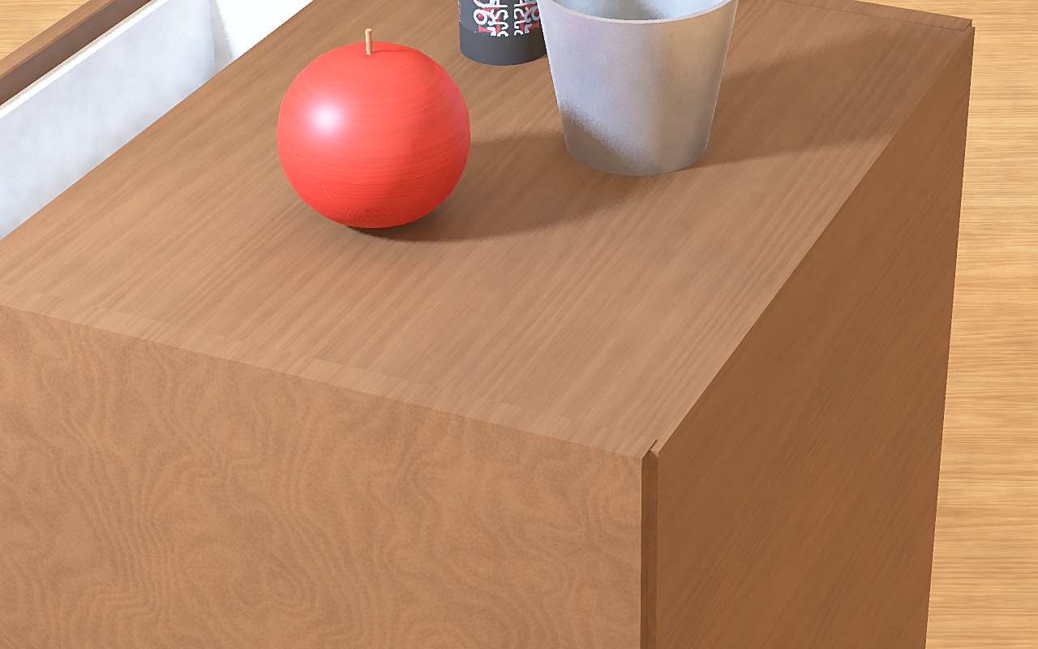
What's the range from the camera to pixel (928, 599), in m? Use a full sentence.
The distance between the lens and pixel (928, 599) is 1.4 m.
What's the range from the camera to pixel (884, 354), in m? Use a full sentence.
The distance between the lens and pixel (884, 354) is 1.2 m.
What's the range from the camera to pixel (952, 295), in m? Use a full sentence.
The distance between the lens and pixel (952, 295) is 1.3 m.
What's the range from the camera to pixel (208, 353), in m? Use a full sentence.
The distance between the lens and pixel (208, 353) is 1.0 m.
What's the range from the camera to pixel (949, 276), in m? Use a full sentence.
The distance between the lens and pixel (949, 276) is 1.3 m.
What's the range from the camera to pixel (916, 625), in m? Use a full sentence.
The distance between the lens and pixel (916, 625) is 1.4 m.
